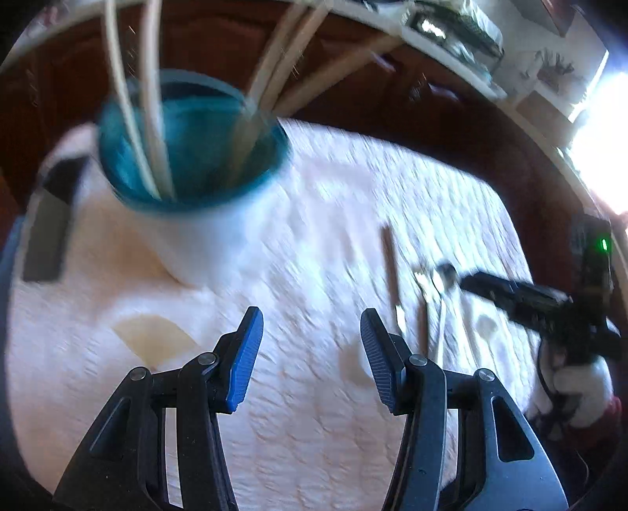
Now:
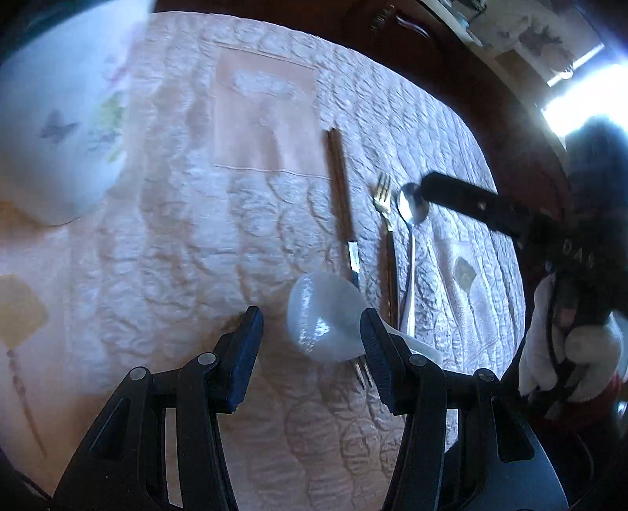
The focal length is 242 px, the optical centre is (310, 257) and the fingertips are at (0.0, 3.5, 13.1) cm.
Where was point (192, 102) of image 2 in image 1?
[290, 208]
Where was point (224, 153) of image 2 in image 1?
[316, 247]
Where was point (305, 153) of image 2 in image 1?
[368, 244]
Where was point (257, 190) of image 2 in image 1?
[339, 274]
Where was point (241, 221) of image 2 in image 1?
[331, 295]
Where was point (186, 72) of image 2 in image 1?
[284, 182]
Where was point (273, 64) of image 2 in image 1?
[341, 172]
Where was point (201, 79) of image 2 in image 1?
[294, 188]
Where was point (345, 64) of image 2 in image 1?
[392, 163]
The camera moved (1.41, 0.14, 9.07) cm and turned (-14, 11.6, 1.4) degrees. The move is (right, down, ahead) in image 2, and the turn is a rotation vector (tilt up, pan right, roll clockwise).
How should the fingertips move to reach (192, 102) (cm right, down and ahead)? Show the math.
In image 1: (290, 208)
Lens distortion: too large to triangulate
Depth by eye ≈ 14.2 cm
Right of the camera ≈ -9.1 cm
Down from the camera ≈ -11.9 cm
Offset = (right, down, depth) - fingertips = (-9.1, -11.9, 14.2) - (0.0, 3.5, 13.1) = (-9.1, -15.4, 1.1) cm
Is that point where the fingertips would close? no
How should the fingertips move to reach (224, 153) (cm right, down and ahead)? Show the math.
In image 1: (316, 247)
Lens distortion: too large to triangulate
Depth by eye ≈ 14.4 cm
Right of the camera ≈ -5.7 cm
Down from the camera ≈ -6.9 cm
Offset = (right, down, depth) - fingertips = (-5.7, -6.9, 14.4) - (0.0, 3.5, 13.1) = (-5.7, -10.4, 1.3) cm
Is that point where the fingertips would close? no
